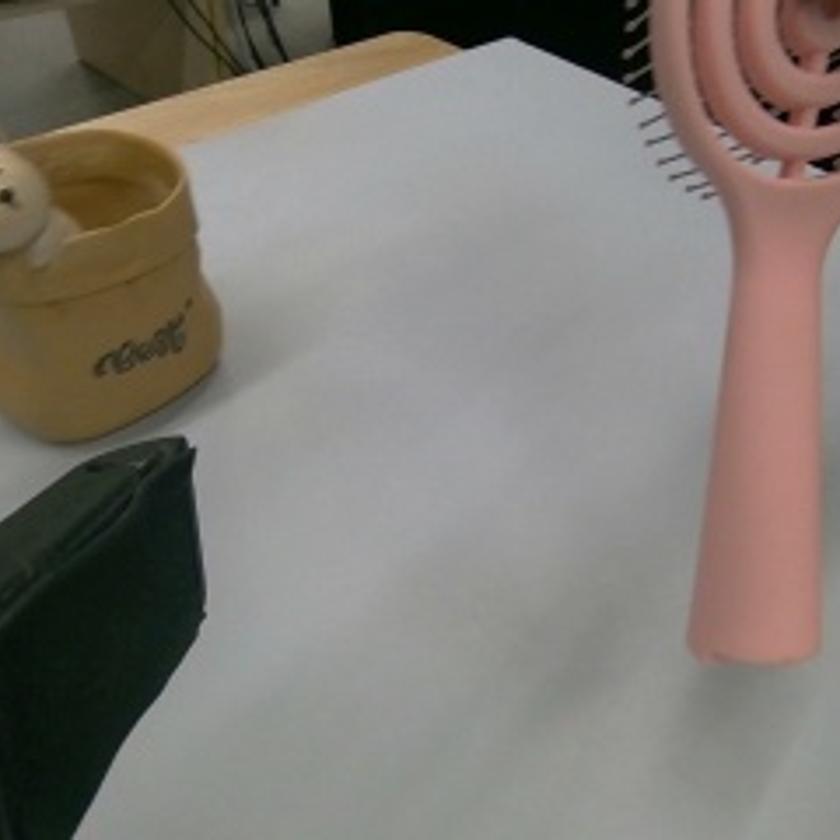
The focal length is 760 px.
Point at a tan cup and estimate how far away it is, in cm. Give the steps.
Location: (92, 327)
Endpoints: (36, 138), (122, 426)
Span in the image = sqrt((122 - 36)**2 + (426 - 138)**2) = 301 px
True span ~ 10.0 cm
Distance = focal length * true span / span in the image = 760 * 10.0 / 301 = 25.2 cm
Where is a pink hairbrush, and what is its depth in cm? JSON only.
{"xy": [813, 89], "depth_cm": 14.4}
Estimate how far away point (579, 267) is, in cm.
36.8
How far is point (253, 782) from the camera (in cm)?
19.1
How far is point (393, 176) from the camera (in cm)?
41.3
